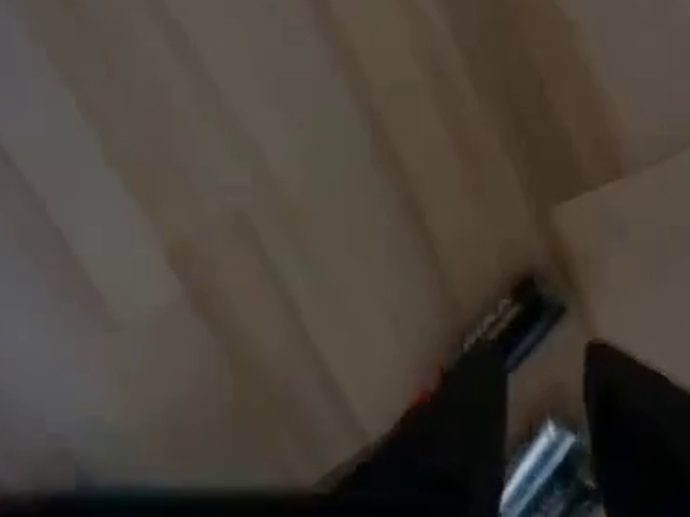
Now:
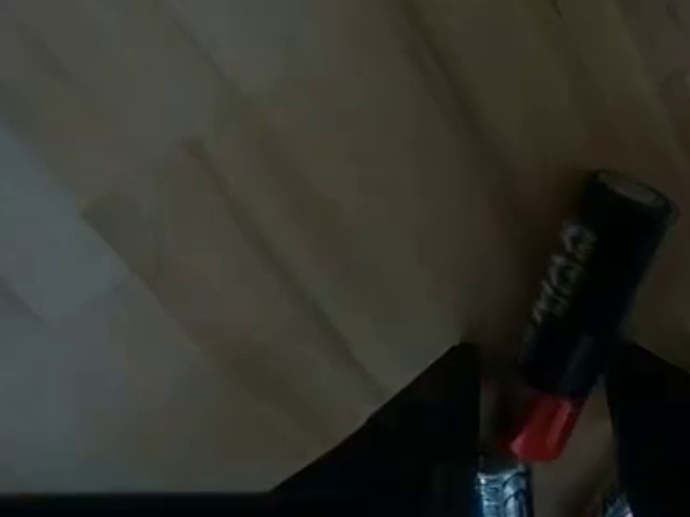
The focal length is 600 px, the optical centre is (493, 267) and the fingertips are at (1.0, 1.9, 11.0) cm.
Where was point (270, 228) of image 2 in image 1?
[287, 273]
